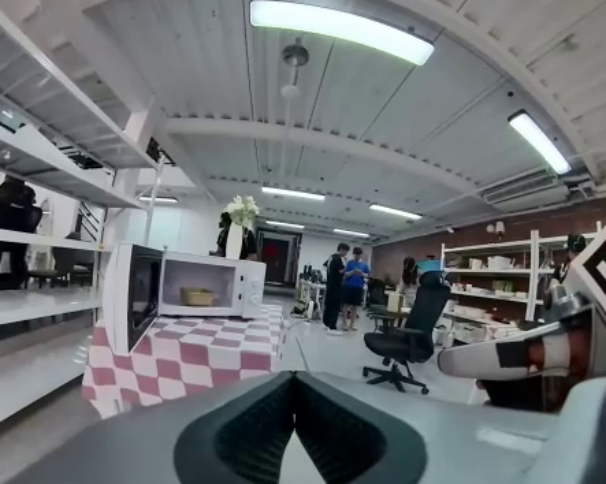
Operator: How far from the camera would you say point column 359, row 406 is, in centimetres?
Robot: Its depth is about 5.6 centimetres.
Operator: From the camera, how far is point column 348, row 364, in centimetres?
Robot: Its depth is about 205.6 centimetres.
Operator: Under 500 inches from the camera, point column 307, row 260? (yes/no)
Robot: yes
